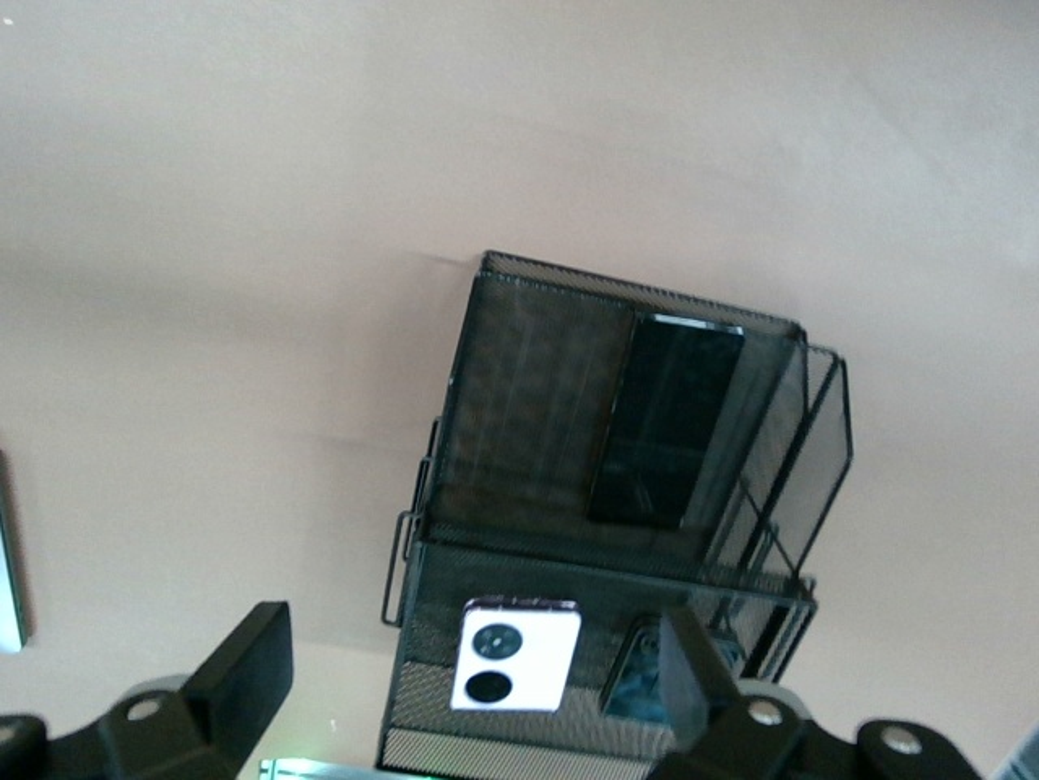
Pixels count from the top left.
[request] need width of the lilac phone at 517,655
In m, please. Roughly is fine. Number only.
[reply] 0.07
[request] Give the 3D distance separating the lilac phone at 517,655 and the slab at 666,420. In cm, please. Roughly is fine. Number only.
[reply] 20
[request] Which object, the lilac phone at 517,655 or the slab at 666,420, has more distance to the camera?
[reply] slab
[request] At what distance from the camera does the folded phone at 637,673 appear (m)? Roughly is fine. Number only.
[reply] 0.42
